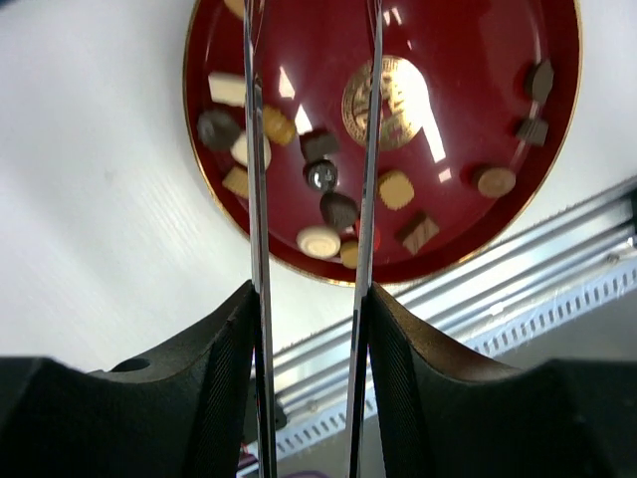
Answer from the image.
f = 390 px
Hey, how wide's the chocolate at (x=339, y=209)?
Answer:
My estimate is 0.033m.
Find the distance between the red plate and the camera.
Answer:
It's 0.305m away.
